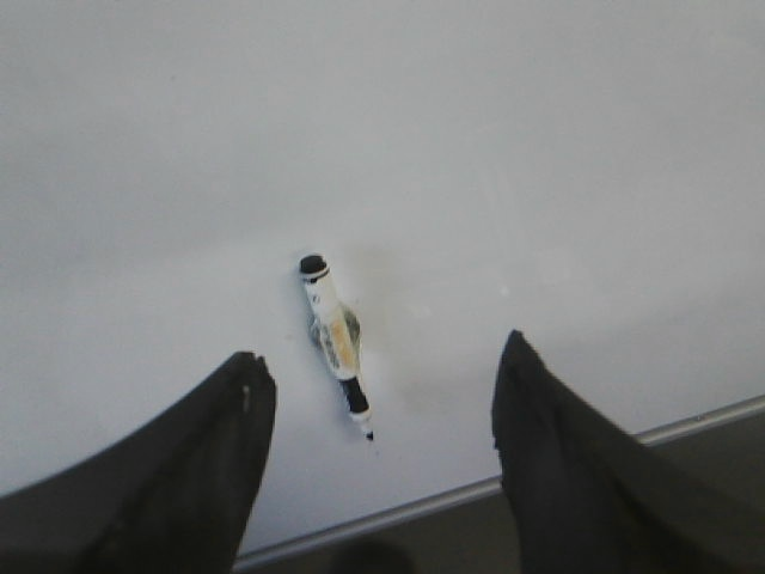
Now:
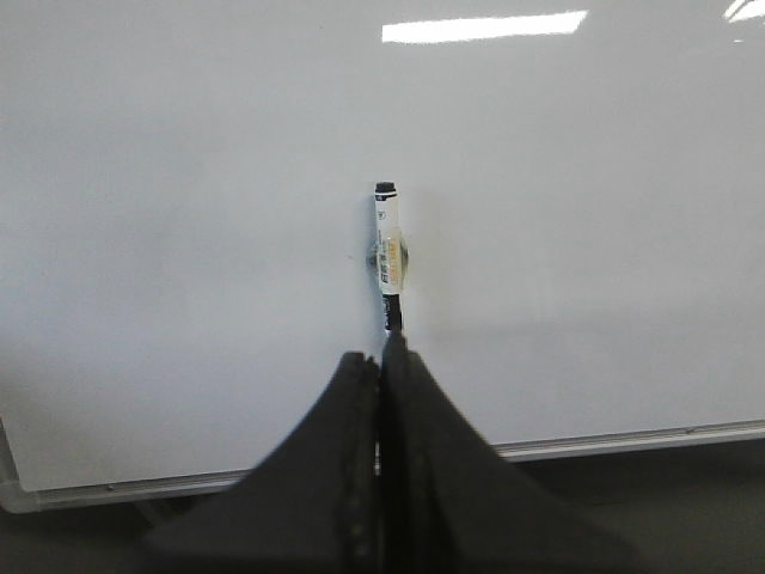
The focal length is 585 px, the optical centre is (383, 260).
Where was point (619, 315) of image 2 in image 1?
[611, 327]
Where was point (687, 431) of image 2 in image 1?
[697, 419]
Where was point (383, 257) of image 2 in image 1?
[328, 343]
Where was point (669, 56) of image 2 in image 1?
[647, 26]
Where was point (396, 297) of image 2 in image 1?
[353, 379]
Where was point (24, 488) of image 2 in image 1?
out of view
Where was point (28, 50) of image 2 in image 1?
out of view
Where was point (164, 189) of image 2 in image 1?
[31, 315]
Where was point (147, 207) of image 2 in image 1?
[17, 339]
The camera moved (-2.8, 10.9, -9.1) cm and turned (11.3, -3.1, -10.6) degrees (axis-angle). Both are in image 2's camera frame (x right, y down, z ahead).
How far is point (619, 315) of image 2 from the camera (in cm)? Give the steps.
Match in image 1: (611, 327)
Lens distortion: small
Without the rotation = (611, 327) rotated by (-11.3, 3.1, 10.6) degrees = (632, 499)
Shift in y = 499 − 315 = 184 px
Pixels from centre = 499 − 260 = 239 px
Depth = (focal length × move down − pixels from centre × move ahead) ÷ shift = (585 × 10.9 − 239 × (-9.1)) ÷ 184 = (6376.5 − (-2174.9)) ÷ 184 = 8551.4 ÷ 184 = 46.5 cm
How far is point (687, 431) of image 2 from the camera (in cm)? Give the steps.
Match in image 1: (697, 419)
Lens distortion: small
Without the rotation = (697, 419) rotated by (-11.3, 3.1, 10.6) degrees = (719, 626)
Shift in y = 626 − 431 = 195 px
Pixels from centre = 626 − 260 = 366 px
Depth = (focal length × move down − pixels from centre × move ahead) ÷ shift = (585 × 10.9 − 366 × (-9.1)) ÷ 195 = (6376.5 − (-3330.6)) ÷ 195 = 9707.1 ÷ 195 = 49.8 cm
